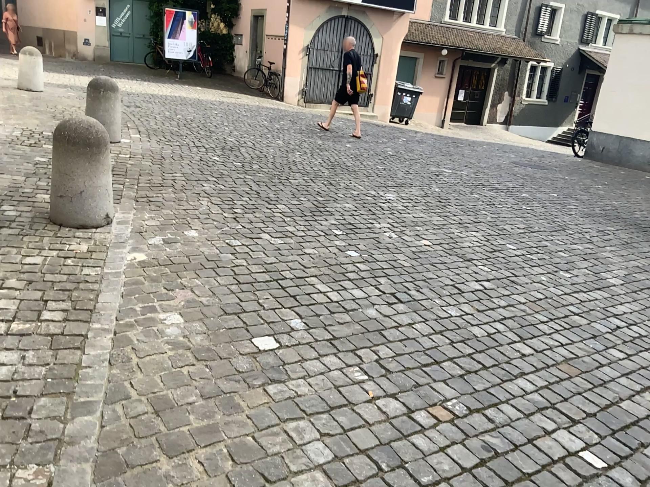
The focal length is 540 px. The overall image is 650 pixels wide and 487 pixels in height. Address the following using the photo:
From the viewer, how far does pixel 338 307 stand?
3010 millimetres

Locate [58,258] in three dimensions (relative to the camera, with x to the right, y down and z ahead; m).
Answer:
(-1.47, 0.08, 3.04)

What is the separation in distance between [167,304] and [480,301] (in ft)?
6.29

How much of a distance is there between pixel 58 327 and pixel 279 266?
1.40 meters

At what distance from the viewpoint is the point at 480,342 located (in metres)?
2.89

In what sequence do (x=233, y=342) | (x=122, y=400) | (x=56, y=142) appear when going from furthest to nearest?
(x=56, y=142)
(x=233, y=342)
(x=122, y=400)

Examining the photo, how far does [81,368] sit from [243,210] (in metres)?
2.46

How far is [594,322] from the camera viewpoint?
344 centimetres

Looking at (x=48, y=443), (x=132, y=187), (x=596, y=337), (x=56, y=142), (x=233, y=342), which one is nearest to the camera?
(x=48, y=443)

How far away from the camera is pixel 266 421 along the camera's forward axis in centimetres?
198

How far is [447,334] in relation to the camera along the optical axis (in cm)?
291

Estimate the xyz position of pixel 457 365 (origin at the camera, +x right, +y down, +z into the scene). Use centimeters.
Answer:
(66, 59, 262)

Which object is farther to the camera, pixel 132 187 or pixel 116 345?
pixel 132 187

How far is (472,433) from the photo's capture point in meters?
2.12

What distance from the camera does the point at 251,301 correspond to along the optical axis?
2.88 metres

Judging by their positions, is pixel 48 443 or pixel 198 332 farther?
pixel 198 332

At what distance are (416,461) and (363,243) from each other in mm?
2369

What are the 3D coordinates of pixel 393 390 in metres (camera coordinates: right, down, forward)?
(0.32, 0.63, 2.31)

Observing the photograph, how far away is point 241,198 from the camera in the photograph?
478cm

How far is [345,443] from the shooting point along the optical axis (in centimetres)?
194

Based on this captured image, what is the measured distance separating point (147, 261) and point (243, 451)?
1.68 metres

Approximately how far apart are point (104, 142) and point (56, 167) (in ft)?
1.10

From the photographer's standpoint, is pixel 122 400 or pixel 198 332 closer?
pixel 122 400
